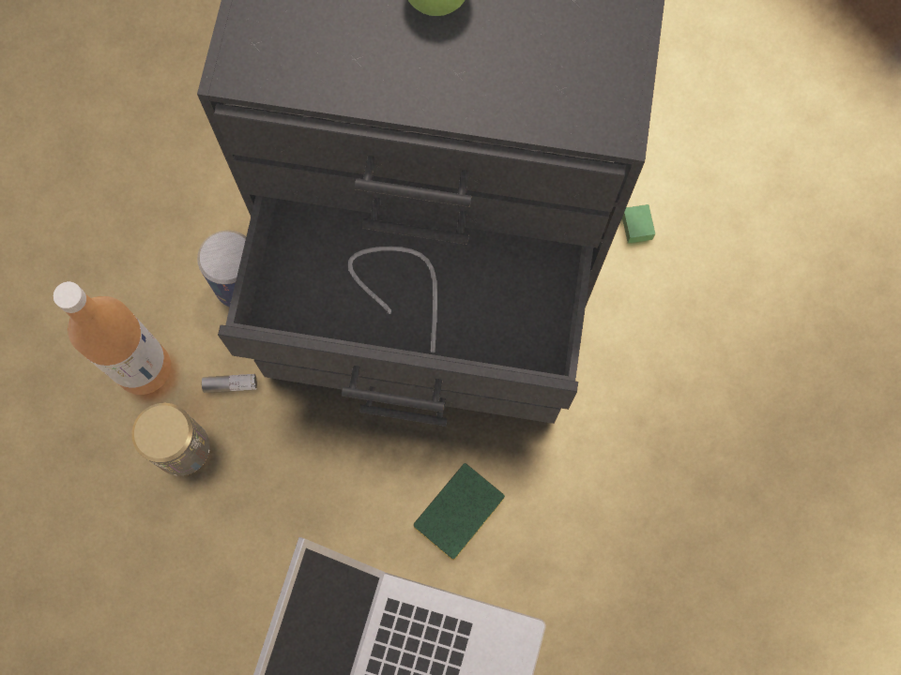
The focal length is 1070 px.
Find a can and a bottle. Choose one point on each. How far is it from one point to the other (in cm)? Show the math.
Can: pixel (171, 439), depth ≈ 129.9 cm
Bottle: pixel (114, 339), depth ≈ 123.9 cm
Difference across the image ≈ 13.1 cm
Depth difference = 129.9 - 123.9 = 6.0 cm
Total distance = √(difference across the image² + depth difference²) = √(13.1² + 6.0²) = 14.4 cm
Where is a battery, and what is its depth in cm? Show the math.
Location: (229, 382)
Edges: (201, 384), (256, 381)
Span in the image = √((256 - 201)² + (384 - 381)²) = 55 px
Real span ≈ 7.2 cm
Depth = focal length · real span / span in the image = 1070 · 7.2 / 55 = 140.1 cm
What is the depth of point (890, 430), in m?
1.420
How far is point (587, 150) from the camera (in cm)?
98.3
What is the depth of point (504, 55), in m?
1.011
